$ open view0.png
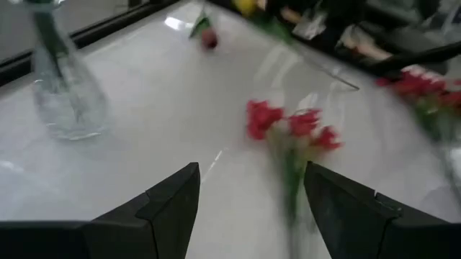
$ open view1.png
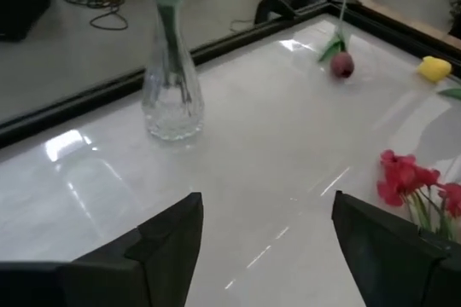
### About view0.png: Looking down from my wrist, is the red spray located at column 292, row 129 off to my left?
no

